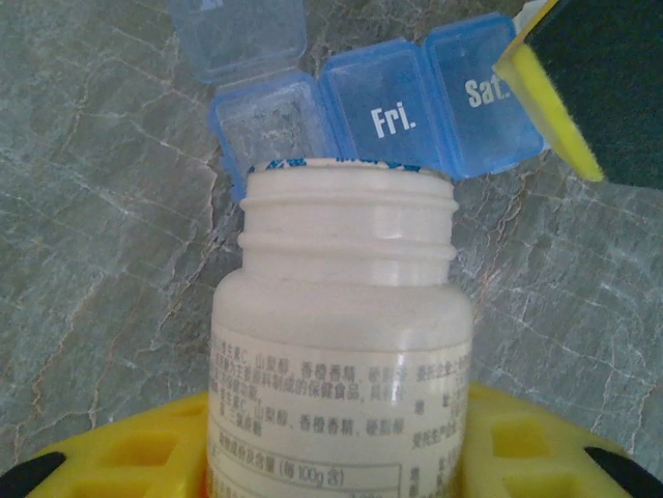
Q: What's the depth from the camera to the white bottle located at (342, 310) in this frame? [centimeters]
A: It's about 5.7 centimeters away.
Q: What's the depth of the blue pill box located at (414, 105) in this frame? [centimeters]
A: It's about 10.4 centimeters away.
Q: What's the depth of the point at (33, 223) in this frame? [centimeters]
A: It's about 10.8 centimeters away.
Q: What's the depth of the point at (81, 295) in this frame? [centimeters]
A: It's about 11.2 centimeters away.
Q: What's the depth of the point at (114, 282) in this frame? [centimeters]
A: It's about 11.3 centimeters away.
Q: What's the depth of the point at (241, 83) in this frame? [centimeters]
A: It's about 11.7 centimeters away.
